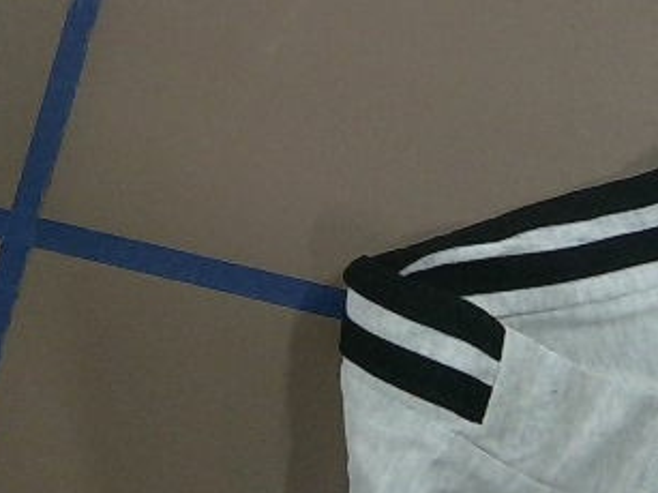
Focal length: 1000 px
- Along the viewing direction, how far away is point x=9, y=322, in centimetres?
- 31.5 cm
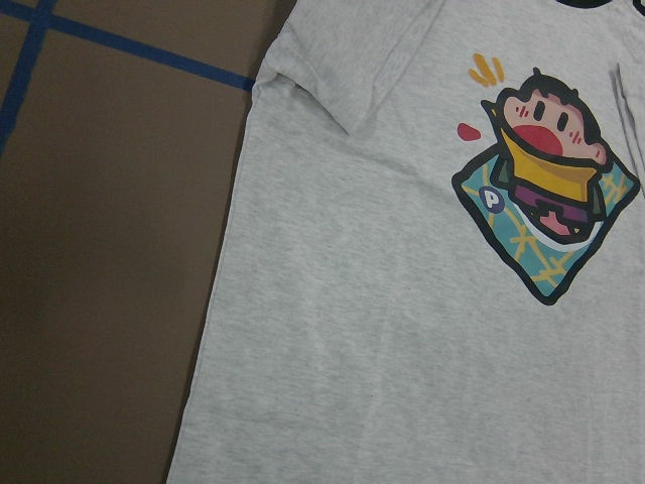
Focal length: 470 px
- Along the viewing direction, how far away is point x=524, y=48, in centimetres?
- 43.1 cm
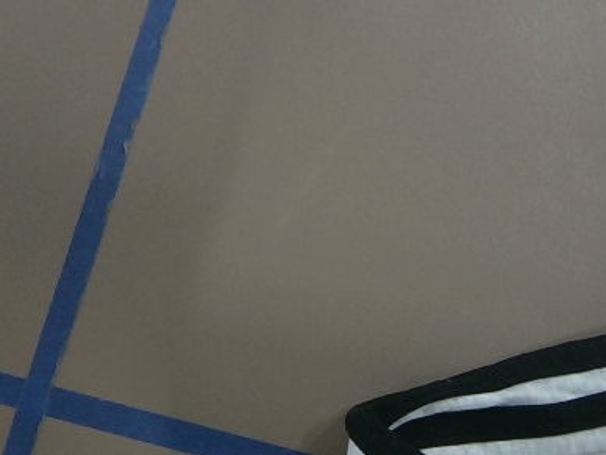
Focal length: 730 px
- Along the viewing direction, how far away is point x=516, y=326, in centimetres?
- 26.6 cm
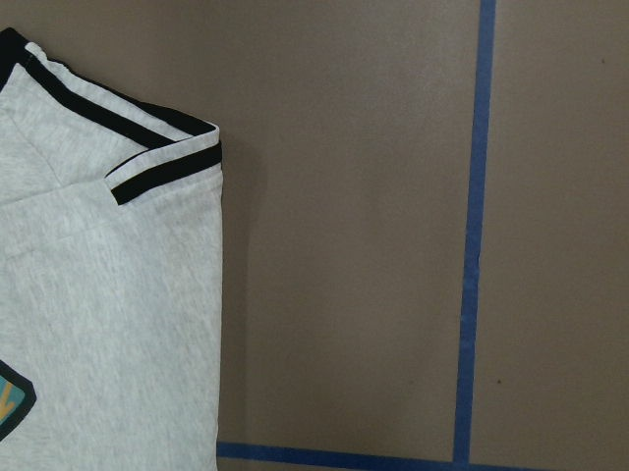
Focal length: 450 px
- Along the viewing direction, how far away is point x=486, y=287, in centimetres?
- 28.8 cm
